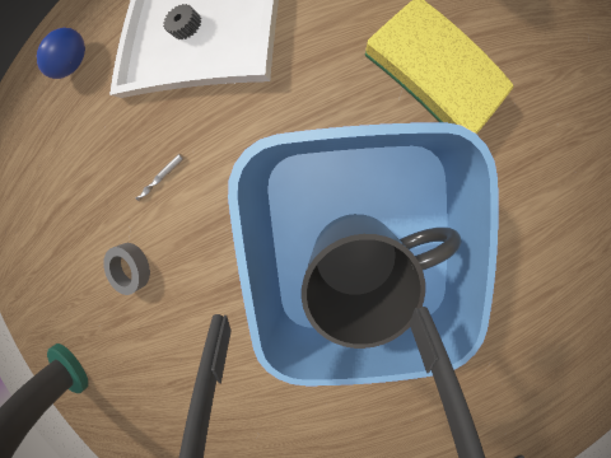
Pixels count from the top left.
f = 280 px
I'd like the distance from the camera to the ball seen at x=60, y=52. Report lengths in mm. 171 mm
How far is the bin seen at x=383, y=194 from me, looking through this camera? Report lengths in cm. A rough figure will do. 21 cm
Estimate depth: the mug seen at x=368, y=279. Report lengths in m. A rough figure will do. 0.22 m
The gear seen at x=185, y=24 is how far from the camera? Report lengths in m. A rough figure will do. 0.18 m
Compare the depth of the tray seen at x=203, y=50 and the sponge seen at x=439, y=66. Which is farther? the tray
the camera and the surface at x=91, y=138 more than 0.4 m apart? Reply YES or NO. NO
